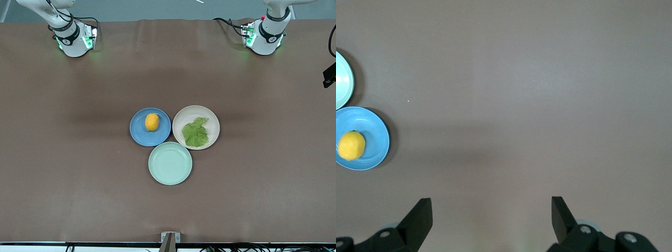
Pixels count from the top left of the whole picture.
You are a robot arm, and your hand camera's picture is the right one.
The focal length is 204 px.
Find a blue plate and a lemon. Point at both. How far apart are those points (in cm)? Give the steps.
Blue plate: at (378, 132), depth ≈ 61.7 cm
Lemon: at (351, 145), depth ≈ 57.4 cm
Difference across the image ≈ 6.4 cm
Depth difference = 61.7 - 57.4 = 4.3 cm
Distance = √(difference across the image² + depth difference²) = √(6.4² + 4.3²) = 7.7 cm
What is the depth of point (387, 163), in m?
0.643
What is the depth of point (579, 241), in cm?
9.5
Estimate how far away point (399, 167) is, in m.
0.645
